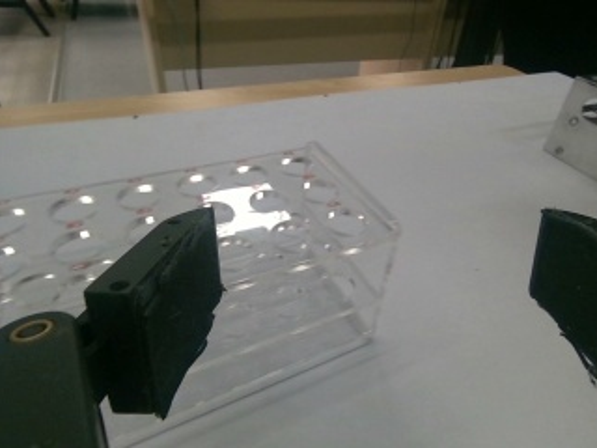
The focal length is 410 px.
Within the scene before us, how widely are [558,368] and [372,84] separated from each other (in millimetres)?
441

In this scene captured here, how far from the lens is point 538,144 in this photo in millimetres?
389

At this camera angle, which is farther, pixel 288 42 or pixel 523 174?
pixel 288 42

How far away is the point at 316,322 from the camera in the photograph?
0.190 meters

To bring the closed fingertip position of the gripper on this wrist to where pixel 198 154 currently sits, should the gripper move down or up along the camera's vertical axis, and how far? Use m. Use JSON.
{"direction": "up", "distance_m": 0.065}

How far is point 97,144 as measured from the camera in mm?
345

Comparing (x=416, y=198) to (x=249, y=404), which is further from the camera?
(x=416, y=198)

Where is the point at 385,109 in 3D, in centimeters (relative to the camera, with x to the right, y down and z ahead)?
(9.6, -12.6, 43.7)

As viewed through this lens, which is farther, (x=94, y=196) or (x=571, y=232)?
(x=94, y=196)

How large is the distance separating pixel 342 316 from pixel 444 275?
0.281 feet

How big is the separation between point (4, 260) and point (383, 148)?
29.6 centimetres

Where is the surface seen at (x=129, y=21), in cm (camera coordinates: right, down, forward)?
(-132.6, -160.4, 331.1)

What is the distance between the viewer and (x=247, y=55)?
5.019 feet

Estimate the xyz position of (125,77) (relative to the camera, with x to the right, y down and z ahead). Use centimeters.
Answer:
(-96.0, -82.2, 235.0)

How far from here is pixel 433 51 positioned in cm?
173.5

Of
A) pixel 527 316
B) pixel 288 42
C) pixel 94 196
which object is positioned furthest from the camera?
pixel 288 42

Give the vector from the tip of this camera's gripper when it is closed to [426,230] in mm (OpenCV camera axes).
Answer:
(70, -3, 164)

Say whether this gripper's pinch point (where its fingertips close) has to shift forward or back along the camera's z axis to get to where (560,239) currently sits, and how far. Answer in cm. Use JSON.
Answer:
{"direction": "back", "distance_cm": 2.8}

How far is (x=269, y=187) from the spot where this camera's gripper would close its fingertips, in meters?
0.083

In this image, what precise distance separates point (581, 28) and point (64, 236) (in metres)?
1.421

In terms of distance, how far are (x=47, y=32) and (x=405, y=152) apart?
10.955 feet

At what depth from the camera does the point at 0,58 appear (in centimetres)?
245.5

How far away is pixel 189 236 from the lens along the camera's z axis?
8.5 cm

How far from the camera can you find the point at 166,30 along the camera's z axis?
4.627 feet

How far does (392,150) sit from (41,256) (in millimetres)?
291

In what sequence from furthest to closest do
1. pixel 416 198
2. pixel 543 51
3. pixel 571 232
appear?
pixel 543 51
pixel 416 198
pixel 571 232

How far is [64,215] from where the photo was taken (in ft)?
0.531
